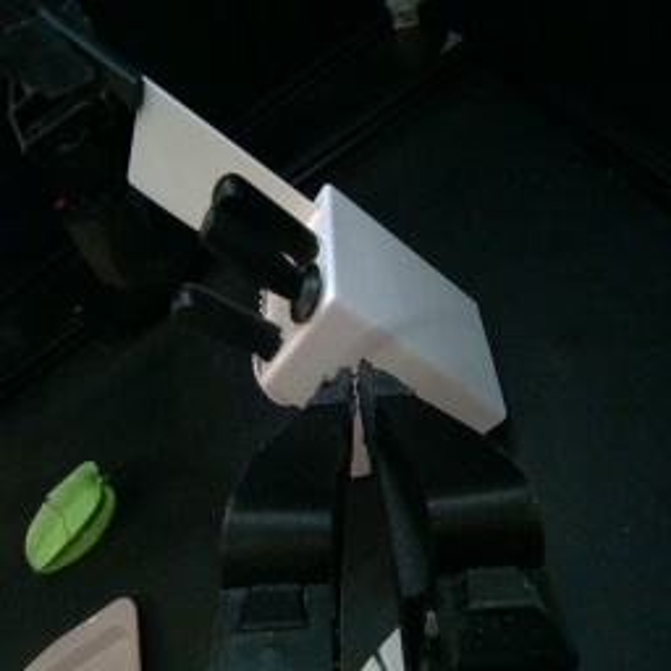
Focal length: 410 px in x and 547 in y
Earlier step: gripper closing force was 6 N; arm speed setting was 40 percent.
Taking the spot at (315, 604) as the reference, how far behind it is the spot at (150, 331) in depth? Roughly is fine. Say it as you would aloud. three hundred ninety-five millimetres
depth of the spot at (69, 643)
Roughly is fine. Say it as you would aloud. two hundred ninety-one millimetres
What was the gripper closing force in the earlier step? The gripper closing force was 6 N.
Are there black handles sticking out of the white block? Yes, there are.
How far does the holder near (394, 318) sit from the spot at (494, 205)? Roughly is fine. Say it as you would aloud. two hundred seven millimetres
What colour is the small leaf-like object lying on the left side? It is bright green.
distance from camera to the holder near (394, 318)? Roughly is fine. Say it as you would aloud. two hundred eight millimetres
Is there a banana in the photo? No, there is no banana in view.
